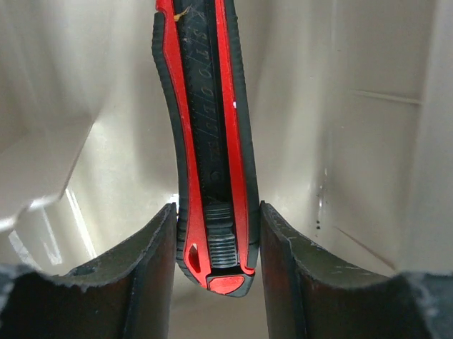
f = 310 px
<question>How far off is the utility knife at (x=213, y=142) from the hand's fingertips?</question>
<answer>About 40 mm</answer>
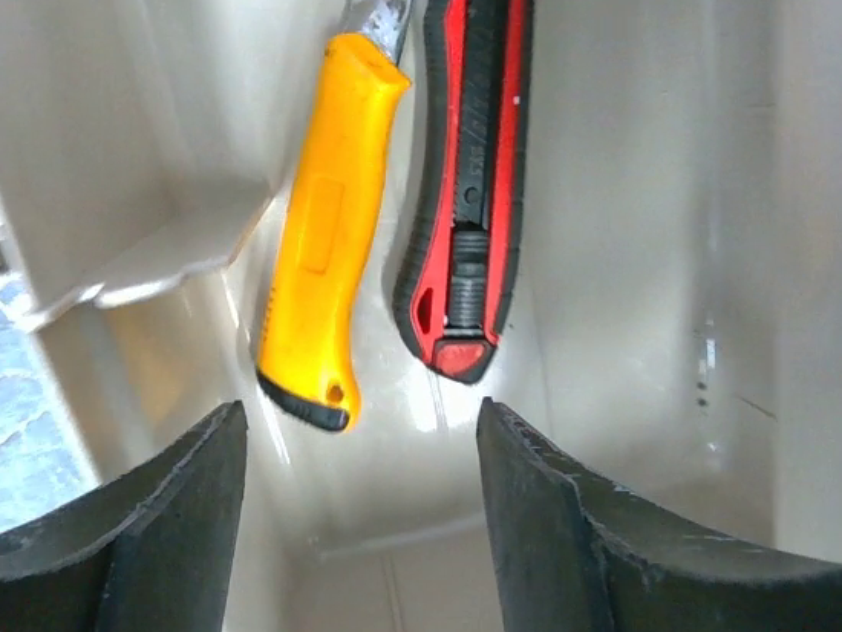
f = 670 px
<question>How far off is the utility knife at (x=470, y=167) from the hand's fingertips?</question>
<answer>About 102 mm</answer>
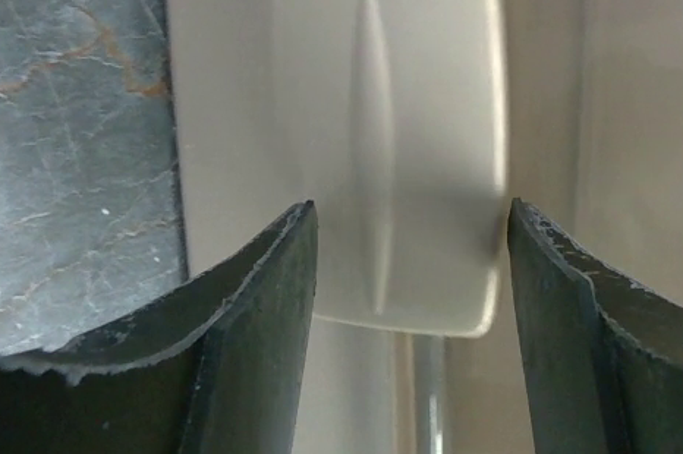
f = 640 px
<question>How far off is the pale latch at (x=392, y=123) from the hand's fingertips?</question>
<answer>About 23 mm</answer>
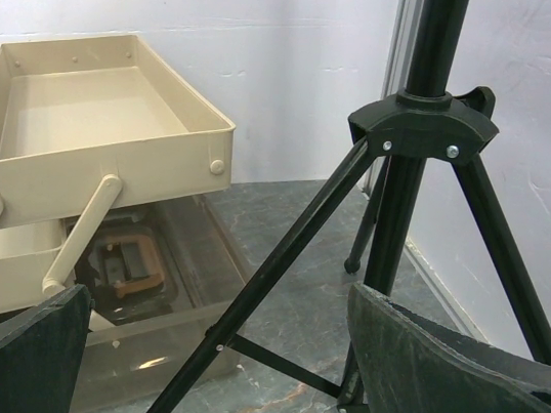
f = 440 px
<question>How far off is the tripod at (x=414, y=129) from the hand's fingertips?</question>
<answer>About 136 mm</answer>
